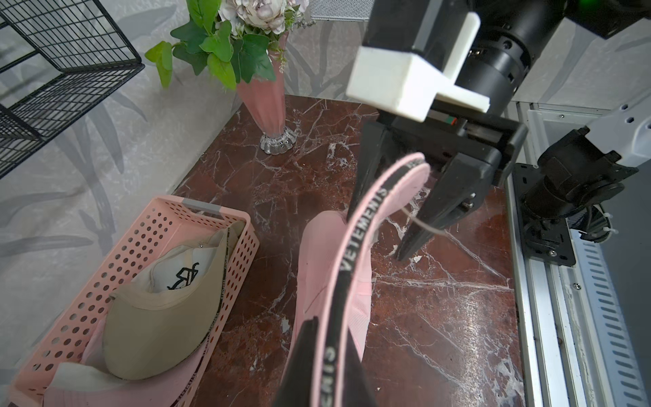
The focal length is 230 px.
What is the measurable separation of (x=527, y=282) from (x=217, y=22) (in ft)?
1.941

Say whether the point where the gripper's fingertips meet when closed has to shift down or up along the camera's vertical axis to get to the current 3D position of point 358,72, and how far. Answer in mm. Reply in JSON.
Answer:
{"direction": "up", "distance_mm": 105}

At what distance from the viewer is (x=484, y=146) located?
0.135 meters

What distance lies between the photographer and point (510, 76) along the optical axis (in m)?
0.154

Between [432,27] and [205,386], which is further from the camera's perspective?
[205,386]

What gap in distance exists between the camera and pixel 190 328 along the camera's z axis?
0.921 ft

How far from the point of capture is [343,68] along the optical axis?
2.198 ft

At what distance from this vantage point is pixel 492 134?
0.457 feet

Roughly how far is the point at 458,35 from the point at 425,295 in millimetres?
359

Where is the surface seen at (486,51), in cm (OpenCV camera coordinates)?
(10.9, -9.5, 15.3)

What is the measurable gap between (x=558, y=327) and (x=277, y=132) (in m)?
0.601

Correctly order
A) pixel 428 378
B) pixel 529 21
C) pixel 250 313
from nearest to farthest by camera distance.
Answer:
pixel 529 21 < pixel 428 378 < pixel 250 313

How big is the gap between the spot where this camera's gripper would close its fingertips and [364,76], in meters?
0.104

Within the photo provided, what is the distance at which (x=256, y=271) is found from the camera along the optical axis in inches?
16.52

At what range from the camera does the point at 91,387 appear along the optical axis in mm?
261

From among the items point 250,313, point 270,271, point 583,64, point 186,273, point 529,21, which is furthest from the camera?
point 583,64

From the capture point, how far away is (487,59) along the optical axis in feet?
0.497

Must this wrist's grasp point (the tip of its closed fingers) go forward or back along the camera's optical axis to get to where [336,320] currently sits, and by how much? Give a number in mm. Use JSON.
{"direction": "back", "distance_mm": 30}

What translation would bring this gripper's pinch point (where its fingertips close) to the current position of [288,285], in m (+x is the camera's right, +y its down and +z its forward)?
(-0.063, 0.086, 0.305)

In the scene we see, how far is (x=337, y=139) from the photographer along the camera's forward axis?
585 mm

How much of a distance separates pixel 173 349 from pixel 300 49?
2.350 feet

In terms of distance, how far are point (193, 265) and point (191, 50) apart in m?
0.297

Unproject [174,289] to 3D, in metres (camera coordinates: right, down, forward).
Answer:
(-0.218, 0.119, 0.332)

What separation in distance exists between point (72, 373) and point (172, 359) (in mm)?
129

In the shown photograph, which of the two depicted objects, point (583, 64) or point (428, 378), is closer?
point (428, 378)

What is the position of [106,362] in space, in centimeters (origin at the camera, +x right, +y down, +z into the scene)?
(-25.3, 17.4, 26.5)

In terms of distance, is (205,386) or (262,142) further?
(262,142)
